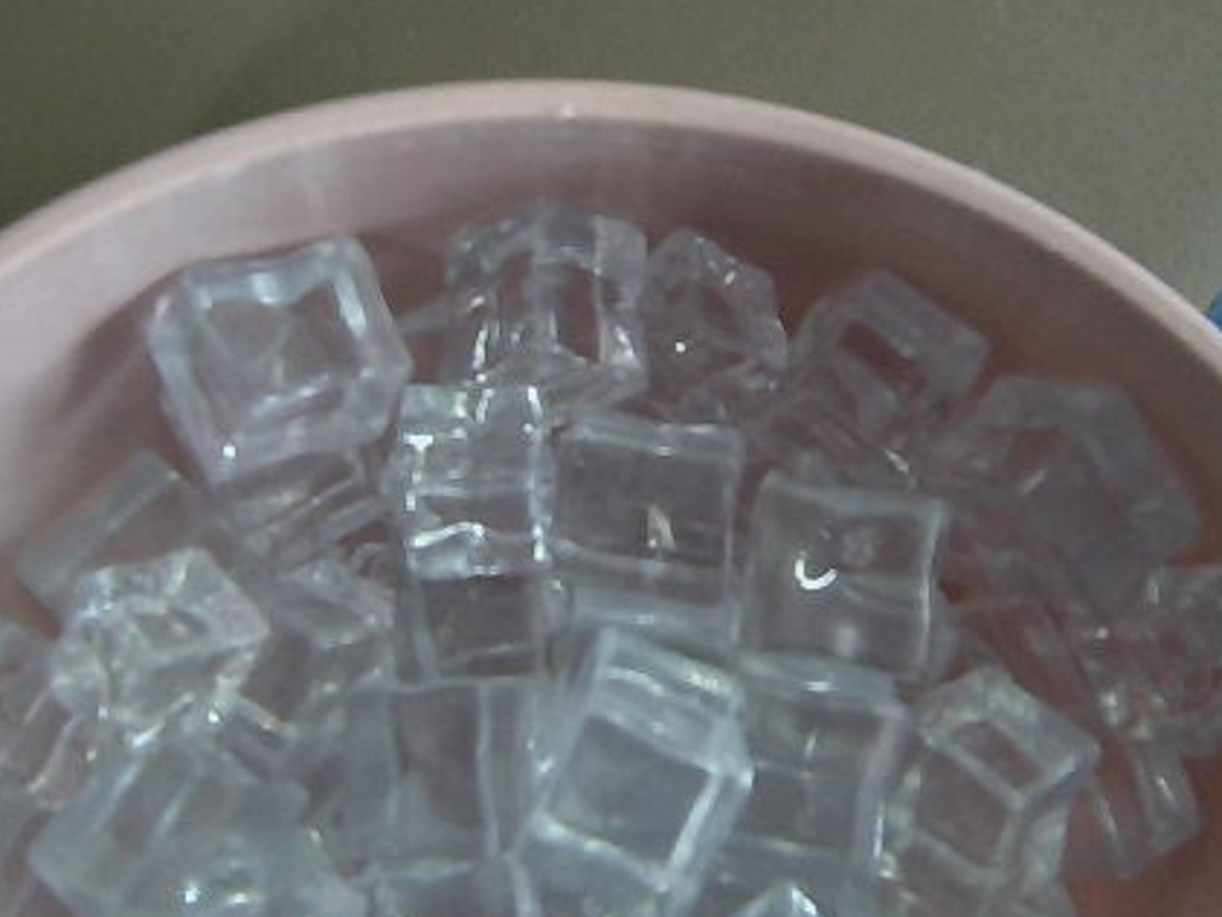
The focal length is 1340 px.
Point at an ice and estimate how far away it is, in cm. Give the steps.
Pixel: (280, 352)
Edges: (160, 384), (394, 328)
Size in pixels = √((394 − 160)² + (384 − 328)²) = 241 px
Actual size ≈ 3.0 cm
Depth = focal length × actual size ÷ size in pixels = 1340 × 3.0 ÷ 241 = 16.7 cm
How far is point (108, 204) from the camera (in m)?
0.12
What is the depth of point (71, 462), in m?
0.18
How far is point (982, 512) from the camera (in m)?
0.17
